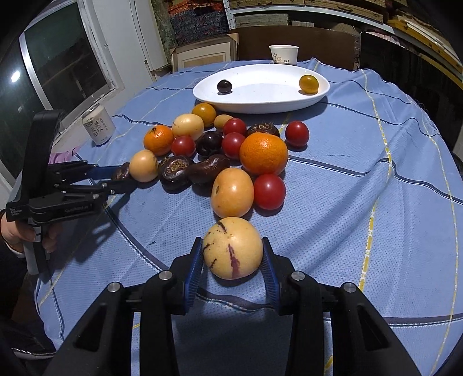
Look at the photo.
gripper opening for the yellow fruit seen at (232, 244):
1.4 inches.
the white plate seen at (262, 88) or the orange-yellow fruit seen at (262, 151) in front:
The orange-yellow fruit.
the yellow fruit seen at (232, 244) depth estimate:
3.8 inches.
